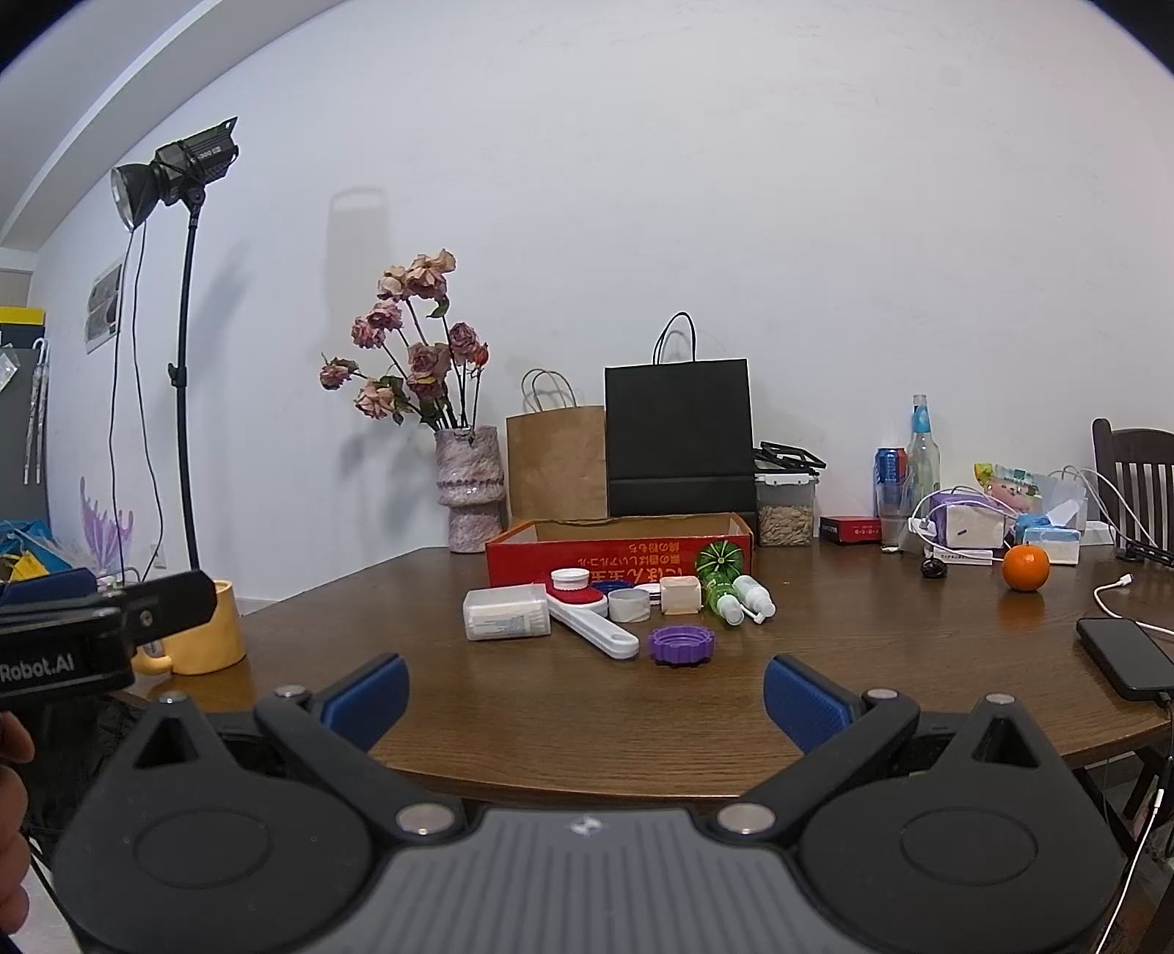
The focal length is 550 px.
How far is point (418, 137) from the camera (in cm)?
103.0
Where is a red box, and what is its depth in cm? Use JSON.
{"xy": [616, 551], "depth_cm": 64.1}
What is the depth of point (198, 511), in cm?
135.0
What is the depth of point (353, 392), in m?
1.161
